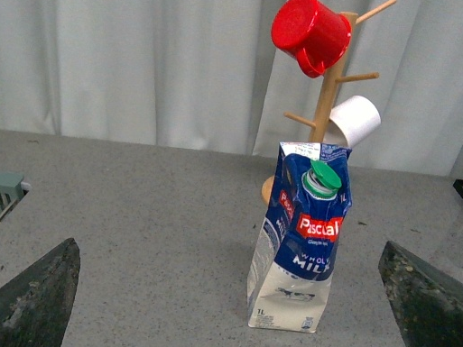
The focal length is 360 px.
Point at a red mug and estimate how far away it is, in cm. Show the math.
Pixel: (309, 31)
Edge pixels: (282, 5), (338, 58)
Apparent span = sqrt((338 - 282)**2 + (58 - 5)**2) = 77 px
Real span ~ 9.1 cm
Distance from the camera = focal length * real span / apparent span = 360 * 9.1 / 77 = 42.5 cm
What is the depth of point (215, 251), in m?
0.496
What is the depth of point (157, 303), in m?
0.419
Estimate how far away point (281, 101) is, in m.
0.645
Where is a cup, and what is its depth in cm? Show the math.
Pixel: (355, 117)
Edge pixels: (335, 106), (361, 139)
Apparent span = sqrt((361 - 335)**2 + (139 - 106)**2) = 42 px
Real span ~ 6.2 cm
Distance from the camera = focal length * real span / apparent span = 360 * 6.2 / 42 = 53.1 cm
